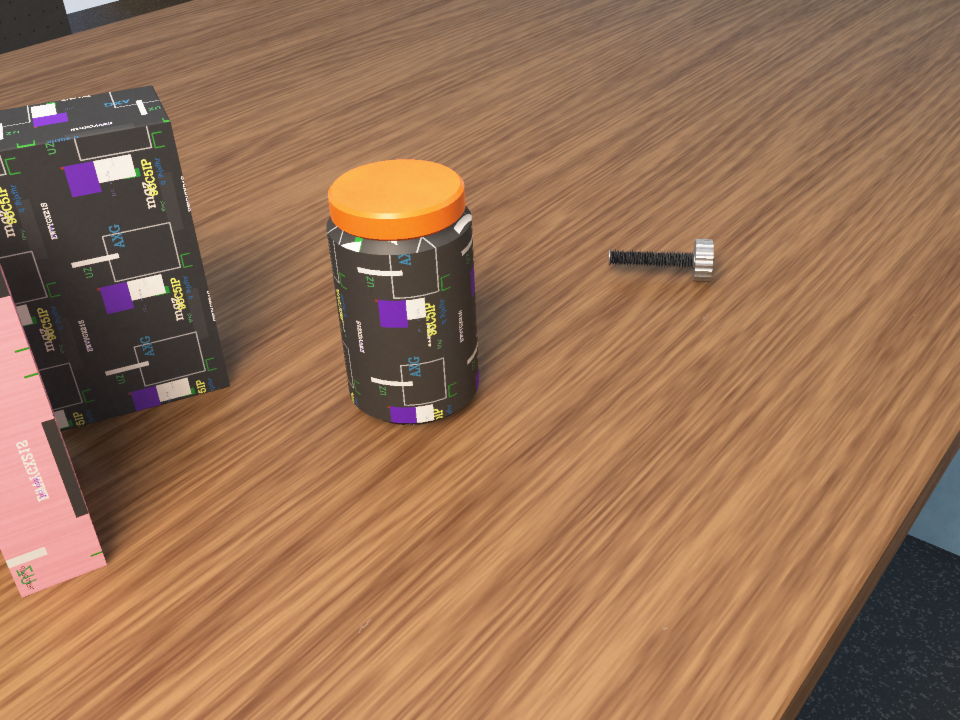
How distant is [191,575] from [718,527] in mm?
251

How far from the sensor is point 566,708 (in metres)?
0.389

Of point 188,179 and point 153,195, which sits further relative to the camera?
point 188,179

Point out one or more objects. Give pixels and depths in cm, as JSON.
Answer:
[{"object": "box", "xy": [105, 256], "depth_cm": 50.8}]

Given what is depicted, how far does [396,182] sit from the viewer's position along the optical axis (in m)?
0.498

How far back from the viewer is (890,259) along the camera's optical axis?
2.222 ft

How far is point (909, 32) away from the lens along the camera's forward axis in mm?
1103

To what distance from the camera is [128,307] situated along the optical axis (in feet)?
1.732

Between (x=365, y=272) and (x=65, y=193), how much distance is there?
0.154m

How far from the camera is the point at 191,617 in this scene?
43.5 cm

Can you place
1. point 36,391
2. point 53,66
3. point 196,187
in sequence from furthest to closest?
point 53,66
point 196,187
point 36,391

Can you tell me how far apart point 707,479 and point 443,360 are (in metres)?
0.150

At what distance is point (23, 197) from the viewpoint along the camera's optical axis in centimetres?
47.7

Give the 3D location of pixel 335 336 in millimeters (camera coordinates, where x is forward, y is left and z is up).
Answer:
(622, 92, 15)

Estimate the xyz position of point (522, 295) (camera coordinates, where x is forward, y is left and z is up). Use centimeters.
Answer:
(65.5, -2.9, 4.3)

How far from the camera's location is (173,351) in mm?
552

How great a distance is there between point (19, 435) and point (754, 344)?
1.345ft

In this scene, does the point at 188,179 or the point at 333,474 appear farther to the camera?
the point at 188,179
